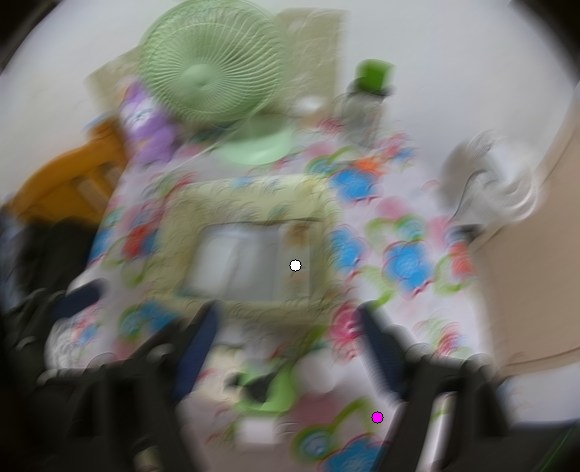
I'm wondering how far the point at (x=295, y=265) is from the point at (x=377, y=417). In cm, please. Looks like 22.9cm.
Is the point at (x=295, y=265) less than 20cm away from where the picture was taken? No.
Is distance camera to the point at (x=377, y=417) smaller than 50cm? Yes.
